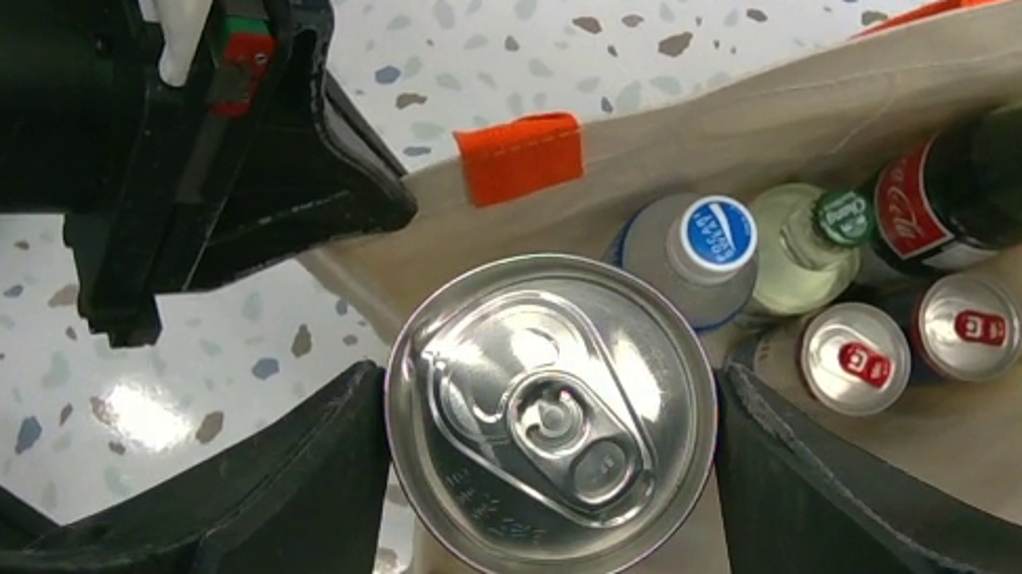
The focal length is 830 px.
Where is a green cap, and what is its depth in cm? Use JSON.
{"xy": [844, 213], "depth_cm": 35.7}
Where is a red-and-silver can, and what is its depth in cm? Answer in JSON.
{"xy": [959, 322], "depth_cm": 38.9}
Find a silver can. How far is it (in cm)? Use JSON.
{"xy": [549, 392], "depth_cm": 13.5}
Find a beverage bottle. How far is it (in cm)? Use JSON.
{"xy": [1008, 171], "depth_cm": 32.7}
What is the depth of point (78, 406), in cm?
47.9
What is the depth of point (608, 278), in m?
0.141
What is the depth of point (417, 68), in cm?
52.9
